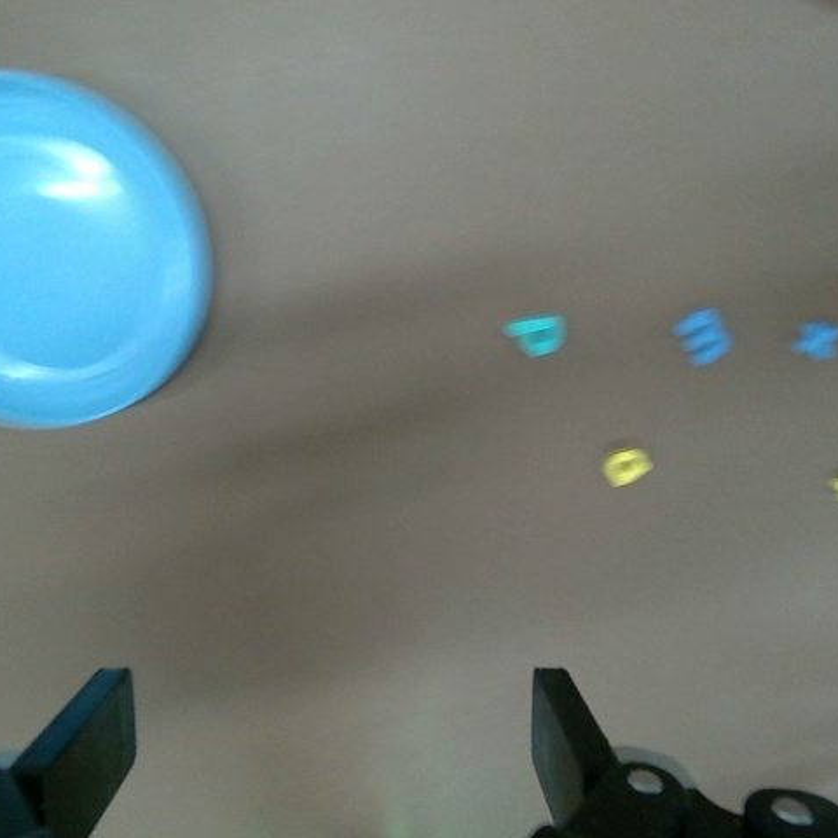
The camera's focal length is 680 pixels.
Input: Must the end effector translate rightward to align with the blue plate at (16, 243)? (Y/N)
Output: N
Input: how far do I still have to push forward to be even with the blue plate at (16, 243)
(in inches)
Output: about 9.8 in
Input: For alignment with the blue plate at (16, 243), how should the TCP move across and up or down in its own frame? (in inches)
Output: left by 8.1 in / up by 5.9 in
